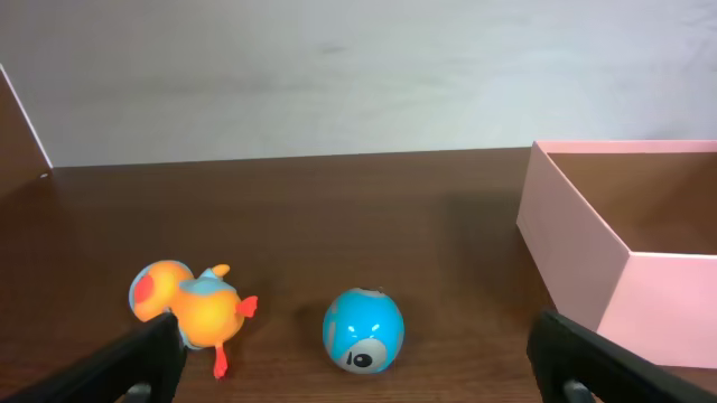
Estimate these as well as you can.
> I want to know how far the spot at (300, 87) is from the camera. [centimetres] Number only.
56.6
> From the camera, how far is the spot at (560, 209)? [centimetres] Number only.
30.8
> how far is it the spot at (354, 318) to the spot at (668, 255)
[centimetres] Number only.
19.6
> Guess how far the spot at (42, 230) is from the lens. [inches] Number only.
18.1
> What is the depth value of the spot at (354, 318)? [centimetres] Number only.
24.5
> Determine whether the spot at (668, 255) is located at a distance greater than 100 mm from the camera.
Yes
